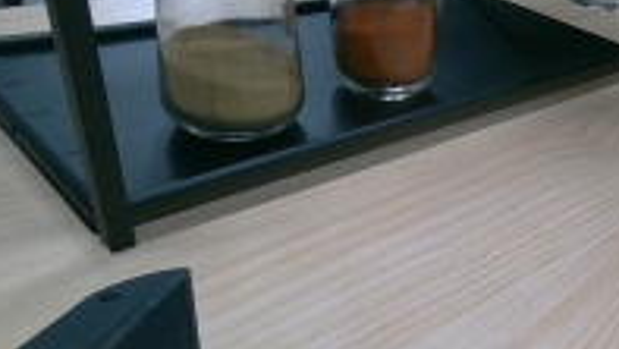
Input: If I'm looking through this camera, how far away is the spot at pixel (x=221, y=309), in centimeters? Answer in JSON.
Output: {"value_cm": 24.5}
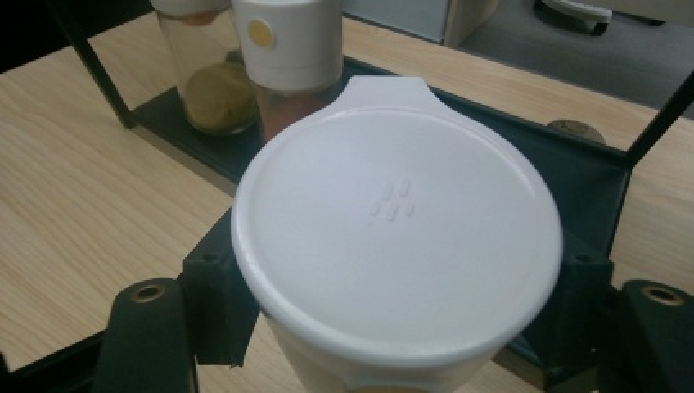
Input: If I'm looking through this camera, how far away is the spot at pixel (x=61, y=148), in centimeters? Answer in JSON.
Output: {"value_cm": 34.6}
